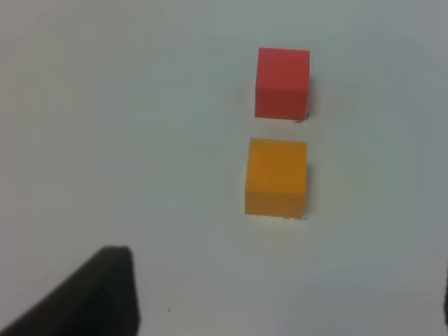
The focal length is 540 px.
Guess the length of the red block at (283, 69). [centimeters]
It's about 5.5 cm long.
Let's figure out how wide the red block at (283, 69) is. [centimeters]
Somewhere near 3.9 cm.
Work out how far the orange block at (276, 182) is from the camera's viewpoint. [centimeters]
Depth: 36.4 cm.
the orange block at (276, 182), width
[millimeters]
Around 40 mm, I'd say.
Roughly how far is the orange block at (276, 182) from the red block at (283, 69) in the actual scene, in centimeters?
About 9.7 cm, straight-line.
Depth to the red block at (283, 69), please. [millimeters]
Roughly 417 mm from the viewpoint.
